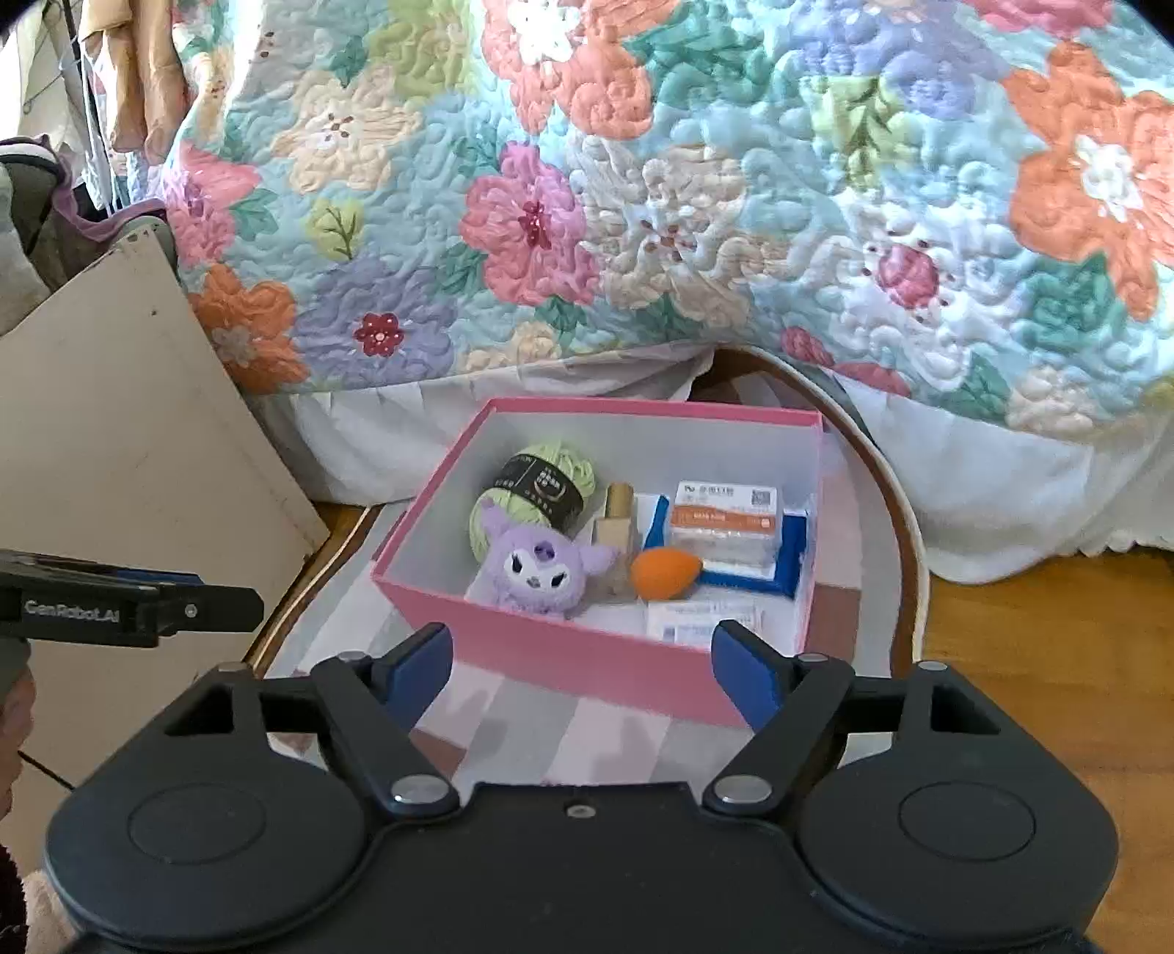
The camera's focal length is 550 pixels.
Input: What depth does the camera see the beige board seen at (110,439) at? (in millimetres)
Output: 314mm, roughly.
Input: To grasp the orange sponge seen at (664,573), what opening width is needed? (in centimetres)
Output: I'd put it at 5cm.
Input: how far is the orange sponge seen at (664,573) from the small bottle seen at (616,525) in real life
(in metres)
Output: About 0.07m apart.
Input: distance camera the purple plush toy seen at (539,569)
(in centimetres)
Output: That's 39cm.
